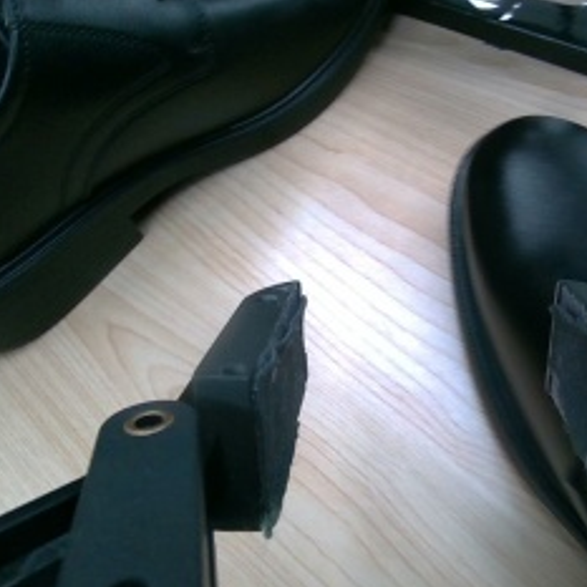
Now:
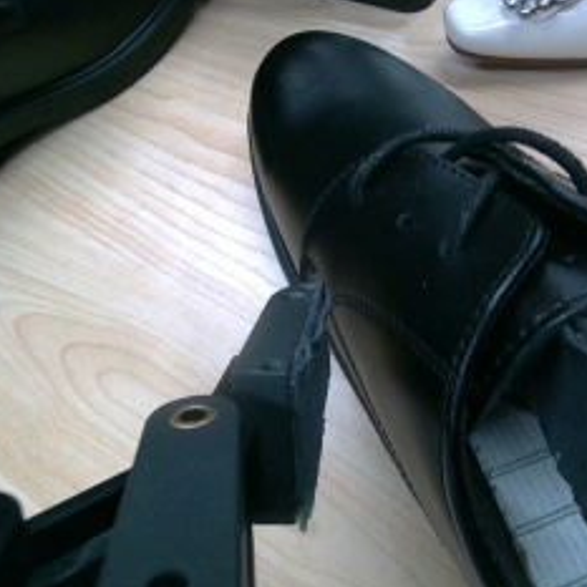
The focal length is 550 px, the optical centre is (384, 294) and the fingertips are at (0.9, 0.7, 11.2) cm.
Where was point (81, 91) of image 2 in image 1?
[249, 137]
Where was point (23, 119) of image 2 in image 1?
[190, 164]
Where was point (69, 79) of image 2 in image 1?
[239, 124]
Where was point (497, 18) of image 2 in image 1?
out of view
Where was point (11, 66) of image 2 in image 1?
[191, 113]
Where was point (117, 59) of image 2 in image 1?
[288, 106]
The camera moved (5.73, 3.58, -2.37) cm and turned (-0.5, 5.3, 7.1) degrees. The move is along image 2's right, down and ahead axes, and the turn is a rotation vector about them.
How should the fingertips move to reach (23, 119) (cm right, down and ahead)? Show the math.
Match in image 1: (190, 164)
Lens distortion: small
Corrected for the turn = (190, 164) rotated by (0.5, -5.3, -7.1) degrees = (115, 183)
Parallax in x = 115 - 23 = 92 px
Pixels from centre = 115 - 384 = -269 px
Depth = (focal length · move right - pixels from centre · move ahead) / parallax = (550 · 5.73 - (-269) · (-2.37)) / 92 = (3151.5 - 637.53) / 92 = 2513.97 / 92 = 27.3 cm
Right of the camera ≈ -18.1 cm
Down from the camera ≈ -8.8 cm
Offset = (right, down, depth) - fingertips = (-18.1, -8.8, 27.3) - (0.9, 0.7, 11.2) = (-19.0, -9.5, 16.1) cm
Between the fingers? no
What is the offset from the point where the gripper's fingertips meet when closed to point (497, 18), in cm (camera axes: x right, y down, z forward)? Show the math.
Match in image 1: out of view, so can't triangulate
Depth ≈ 23.3 cm
Right of the camera = (x - centre x) · depth / focal length = (497 - 384) · 23.3 / 550 = 4.8 cm
Down from the camera = (y - centre y) · depth / focal length = (18 - 294) · 23.3 / 550 = -11.7 cm
Offset = (right, down, depth) - fingertips = (4.8, -11.7, 23.3) - (0.9, 0.7, 11.2) = (3.9, -12.4, 12.1) cm
Between the fingers? no
